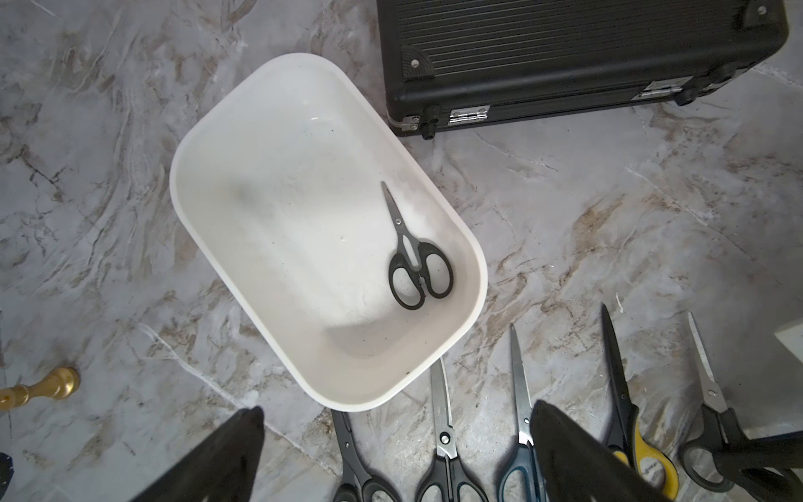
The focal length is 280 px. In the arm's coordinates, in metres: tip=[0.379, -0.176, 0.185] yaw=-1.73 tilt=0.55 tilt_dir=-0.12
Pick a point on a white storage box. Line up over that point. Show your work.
White storage box: pixel (187, 208)
Going straight down, the gripper lands at: (402, 330)
Gap right in the image ≈ -0.165 m
Gap up in the image ≈ 0.097 m
Image right, in the arm's axes = (cos(yaw), sin(yaw)) = (cos(-1.73), sin(-1.73)) = (-0.159, -0.987)
Image up, in the arm's axes = (-sin(yaw), cos(yaw)) = (0.987, -0.159)
Move = gap right × image right + gap up × image up = -0.165 × (-0.159, -0.987) + 0.097 × (0.987, -0.159) = (0.122, 0.147) m
New position = tip + move = (0.379, -0.176) + (0.122, 0.147) = (0.501, -0.029) m
Length of the move = √(0.122² + 0.147²) = 0.191 m
Lined up before moving (within 0.02 m)? 0.191 ≥ 0.02, so no
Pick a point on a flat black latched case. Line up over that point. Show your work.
Flat black latched case: pixel (564, 57)
Going straight down, the gripper lands at: (402, 330)
Gap right in the image ≈ 0.124 m
Gap up in the image ≈ 0.199 m
Image right, in the arm's axes = (cos(yaw), sin(yaw)) = (cos(-1.73), sin(-1.73)) = (-0.159, -0.987)
Image up, in the arm's axes = (-sin(yaw), cos(yaw)) = (0.987, -0.159)
Move = gap right × image right + gap up × image up = 0.124 × (-0.159, -0.987) + 0.199 × (0.987, -0.159) = (0.177, -0.154) m
New position = tip + move = (0.379, -0.176) + (0.177, -0.154) = (0.556, -0.330) m
Length of the move = √(0.177² + (-0.154)²) = 0.235 m
Lined up before moving (within 0.02 m)? 0.235 ≥ 0.02, so no
